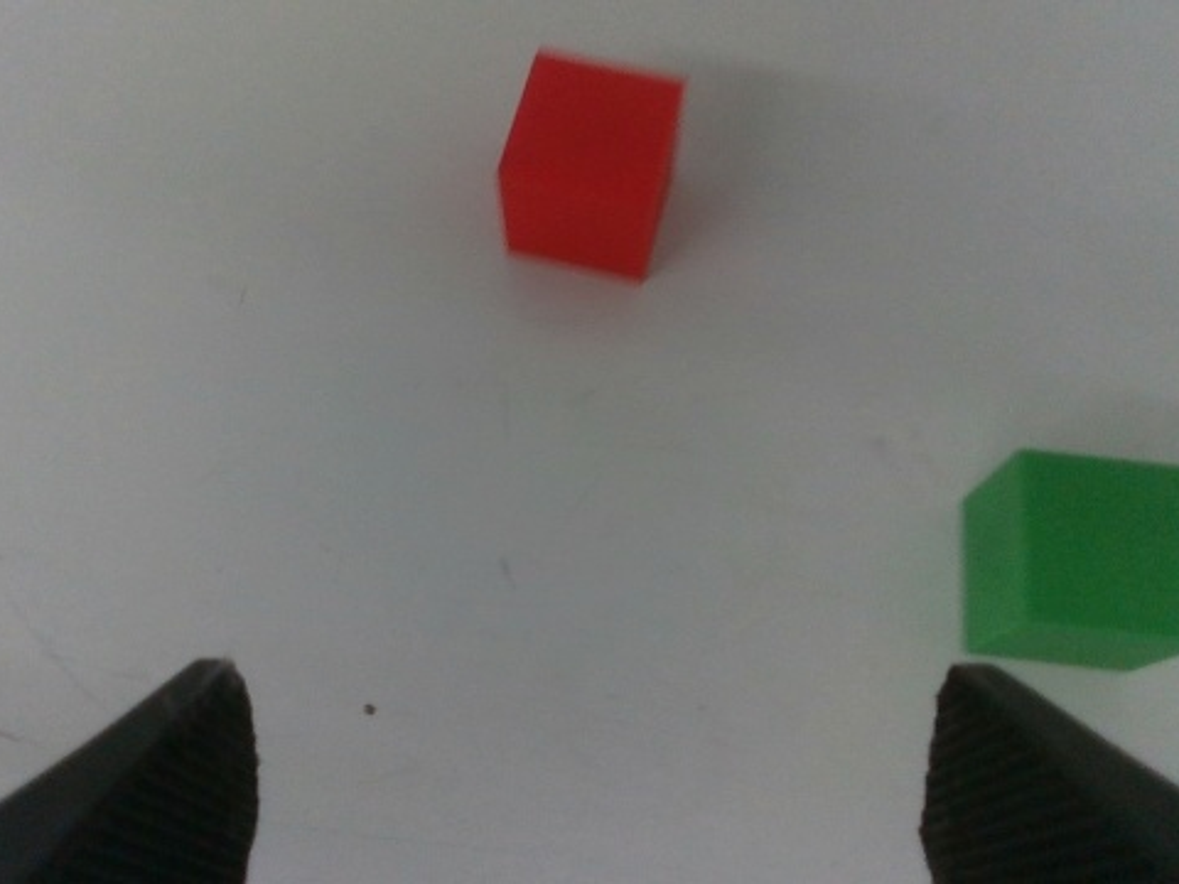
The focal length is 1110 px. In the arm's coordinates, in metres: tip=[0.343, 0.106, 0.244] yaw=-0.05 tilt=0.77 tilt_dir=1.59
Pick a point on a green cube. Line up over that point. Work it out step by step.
Green cube: at (1084, 563)
Going straight down, the gripper lands at: (610, 859)
Error right in the image ~ 0.130 m
Error up in the image ~ 0.074 m
Image right, in the arm's axes = (cos(yaw), sin(yaw)) = (cos(-0.05), sin(-0.05)) = (0.999, -0.050)
Image up, in the arm's axes = (-sin(yaw), cos(yaw)) = (0.050, 0.999)
Move = error right * image right + error up * image up = 0.130 * (0.999, -0.050) + 0.074 * (0.050, 0.999) = (0.134, 0.067) m
New position = tip + move = (0.343, 0.106) + (0.134, 0.067) = (0.477, 0.173) m
Distance to move = sqrt(0.134**2 + 0.067**2) = 0.150 m
Lined up to begin with (within 0.02 m)? 0.150 >= 0.02, so no
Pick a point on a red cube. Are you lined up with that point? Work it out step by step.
Red cube: at (593, 136)
Going straight down, the gripper lands at: (610, 859)
Error right in the image ~ -0.001 m
Error up in the image ~ 0.208 m
Image right, in the arm's axes = (cos(yaw), sin(yaw)) = (cos(-0.05), sin(-0.05)) = (0.999, -0.050)
Image up, in the arm's axes = (-sin(yaw), cos(yaw)) = (0.050, 0.999)
Move = error right * image right + error up * image up = -0.001 * (0.999, -0.050) + 0.208 * (0.050, 0.999) = (0.009, 0.208) m
New position = tip + move = (0.343, 0.106) + (0.009, 0.208) = (0.352, 0.314) m
Distance to move = sqrt(0.009**2 + 0.208**2) = 0.208 m
Lined up (within 0.02 m)? 0.208 >= 0.02, so no
